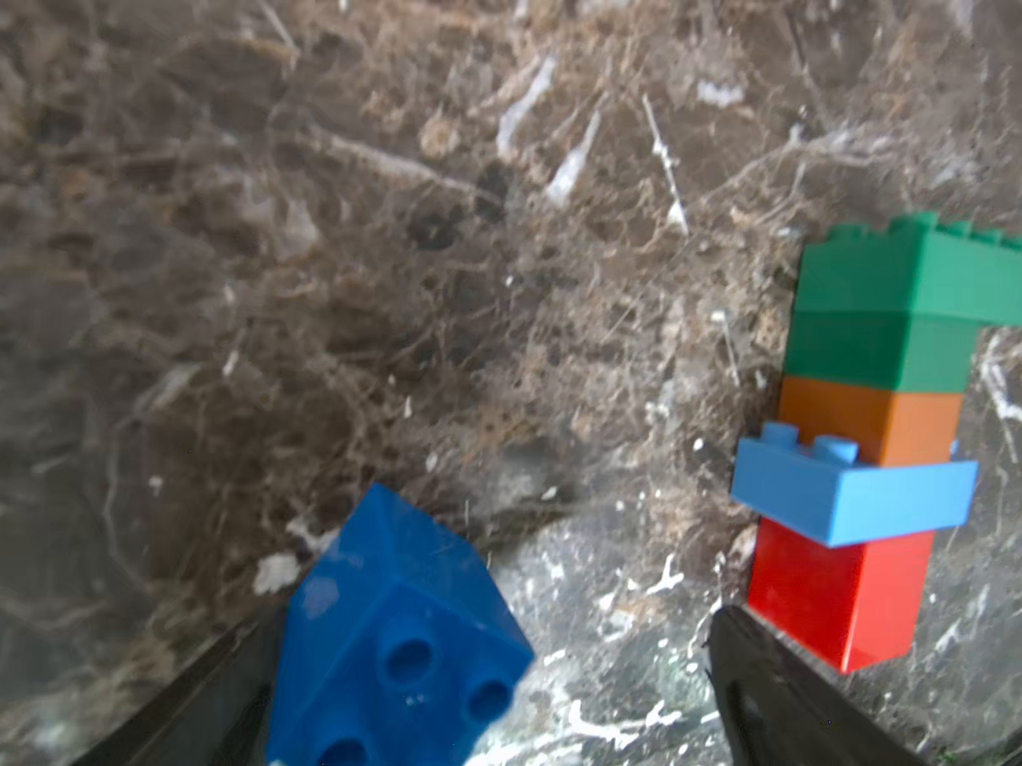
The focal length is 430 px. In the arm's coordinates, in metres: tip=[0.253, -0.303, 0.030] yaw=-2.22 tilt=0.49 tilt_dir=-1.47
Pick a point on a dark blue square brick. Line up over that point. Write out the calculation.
Dark blue square brick: pixel (397, 635)
Where the gripper would land: (467, 580)
Offset right in the picture: about -0.024 m
Offset up in the picture: about 0.021 m, after correcting for the viewing angle (in raw pixels, the point is below the landing spot)
Picture right, in the arm's axes = (cos(yaw), sin(yaw)) = (cos(-2.22), sin(-2.22)) = (-0.605, -0.797)
Picture up, in the arm's axes = (-sin(yaw), cos(yaw)) = (0.797, -0.605)
Move = offset right * picture right + offset up * picture up = -0.024 * (-0.605, -0.797) + 0.021 * (0.797, -0.605) = (0.031, 0.006) m
New position = tip + move = (0.253, -0.303) + (0.031, 0.006) = (0.284, -0.297) m
Distance to move = sqrt(0.031^2 + 0.006^2) = 0.032 m
Lined up before moving (within 0.02 m)? 0.032 >= 0.02, so no
